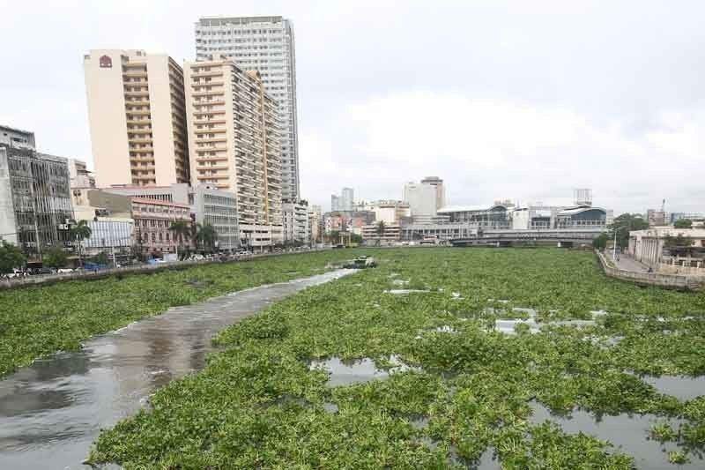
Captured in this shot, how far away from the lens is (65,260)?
6228cm

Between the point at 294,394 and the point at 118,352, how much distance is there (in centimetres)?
1487

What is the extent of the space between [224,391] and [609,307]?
34444 mm

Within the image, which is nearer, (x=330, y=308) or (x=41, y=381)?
(x=41, y=381)

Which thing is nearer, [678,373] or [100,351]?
[678,373]

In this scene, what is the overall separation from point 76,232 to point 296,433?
233ft

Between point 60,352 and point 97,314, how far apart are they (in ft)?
32.3

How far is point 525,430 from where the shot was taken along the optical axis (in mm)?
14305

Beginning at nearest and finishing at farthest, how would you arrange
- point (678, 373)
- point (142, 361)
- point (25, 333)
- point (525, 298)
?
point (678, 373), point (142, 361), point (25, 333), point (525, 298)

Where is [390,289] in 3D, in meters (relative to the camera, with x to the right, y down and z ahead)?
(4.89, 6.97, 48.91)

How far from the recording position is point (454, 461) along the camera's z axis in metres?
12.8

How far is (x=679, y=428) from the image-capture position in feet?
47.5

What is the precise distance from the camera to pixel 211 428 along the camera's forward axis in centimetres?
1437

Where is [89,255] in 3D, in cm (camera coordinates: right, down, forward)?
(-5231, 403, 7625)

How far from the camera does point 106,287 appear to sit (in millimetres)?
51000

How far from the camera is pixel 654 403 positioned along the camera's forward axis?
1614 cm

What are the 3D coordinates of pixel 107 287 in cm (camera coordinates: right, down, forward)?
(-3211, 694, 5034)

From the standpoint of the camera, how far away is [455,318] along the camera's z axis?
31656mm

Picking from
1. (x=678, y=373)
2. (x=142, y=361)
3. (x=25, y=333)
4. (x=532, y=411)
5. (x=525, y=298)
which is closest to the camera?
(x=532, y=411)

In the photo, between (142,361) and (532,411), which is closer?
(532,411)

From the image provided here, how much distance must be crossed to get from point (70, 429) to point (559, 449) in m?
18.5

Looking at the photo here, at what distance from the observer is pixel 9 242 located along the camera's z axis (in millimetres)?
60594

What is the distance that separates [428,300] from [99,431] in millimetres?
29553
